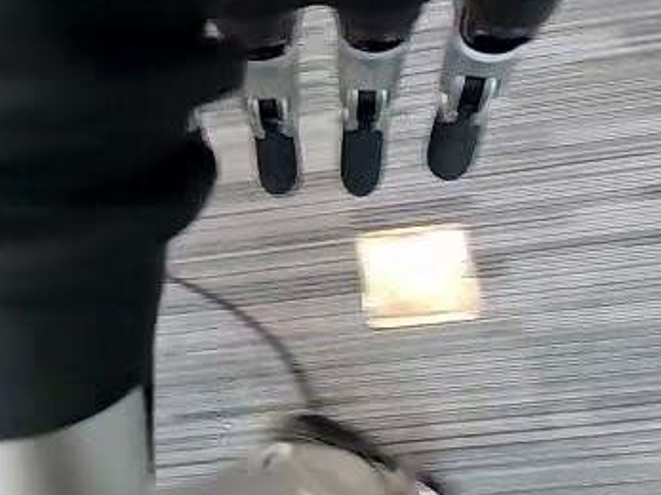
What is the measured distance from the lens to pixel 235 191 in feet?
2.01

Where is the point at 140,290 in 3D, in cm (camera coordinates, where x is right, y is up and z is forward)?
(-2.1, -0.5, 6.5)

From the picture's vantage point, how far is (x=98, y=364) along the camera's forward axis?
64 millimetres

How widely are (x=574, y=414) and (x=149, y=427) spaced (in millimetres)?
561

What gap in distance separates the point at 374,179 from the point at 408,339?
1.291ft

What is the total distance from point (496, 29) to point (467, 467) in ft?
1.63

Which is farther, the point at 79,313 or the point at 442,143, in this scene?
the point at 442,143

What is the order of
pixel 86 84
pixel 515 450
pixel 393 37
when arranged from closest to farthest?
pixel 86 84
pixel 393 37
pixel 515 450

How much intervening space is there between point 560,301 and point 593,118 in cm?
18.3

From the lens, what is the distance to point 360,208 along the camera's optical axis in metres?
0.60

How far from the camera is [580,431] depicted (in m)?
0.56

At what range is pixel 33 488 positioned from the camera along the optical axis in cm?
6.7

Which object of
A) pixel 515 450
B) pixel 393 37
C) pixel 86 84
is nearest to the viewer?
pixel 86 84

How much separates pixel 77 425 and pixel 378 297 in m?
0.52

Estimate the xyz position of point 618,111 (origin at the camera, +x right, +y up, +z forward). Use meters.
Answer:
(0.280, 0.130, 0.617)

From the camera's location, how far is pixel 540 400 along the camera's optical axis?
1.850 ft

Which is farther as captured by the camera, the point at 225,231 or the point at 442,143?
the point at 225,231

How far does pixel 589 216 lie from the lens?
597 millimetres

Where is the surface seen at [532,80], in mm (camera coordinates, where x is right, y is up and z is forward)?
(200, 163, 630)

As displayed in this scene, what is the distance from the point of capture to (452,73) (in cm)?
16.0

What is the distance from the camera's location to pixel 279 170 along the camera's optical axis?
18.5cm

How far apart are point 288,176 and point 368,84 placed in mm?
40
